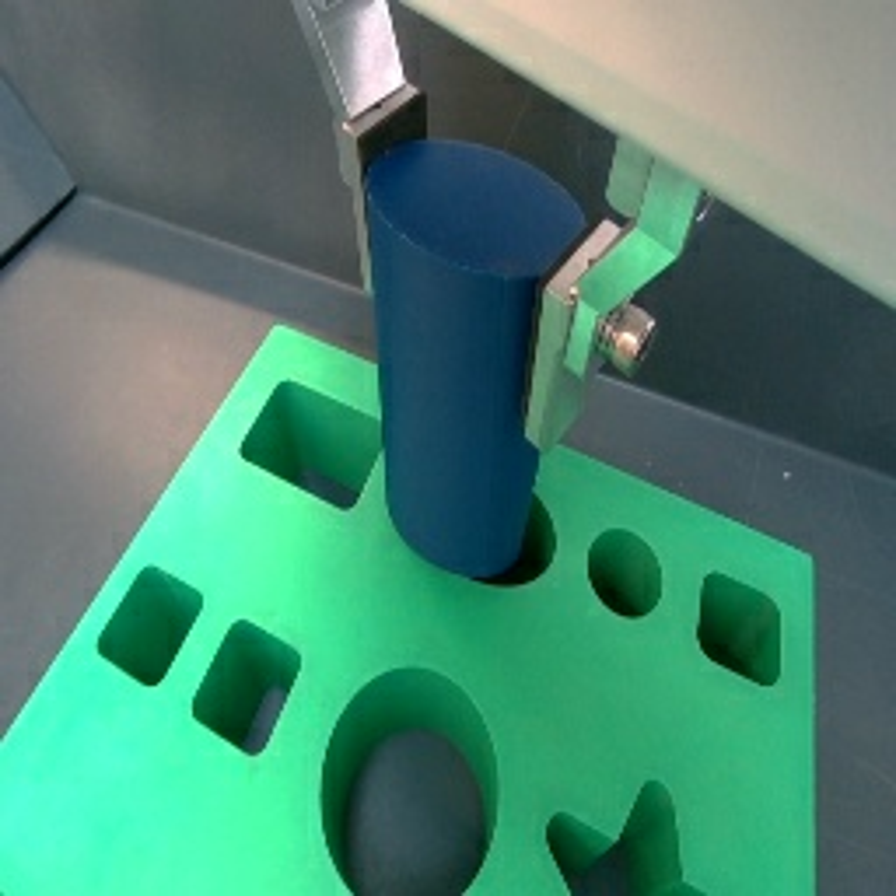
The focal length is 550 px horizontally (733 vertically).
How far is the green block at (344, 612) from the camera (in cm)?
19.0
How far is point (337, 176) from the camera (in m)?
0.30
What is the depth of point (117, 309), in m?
0.33
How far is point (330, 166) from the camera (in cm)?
29.7
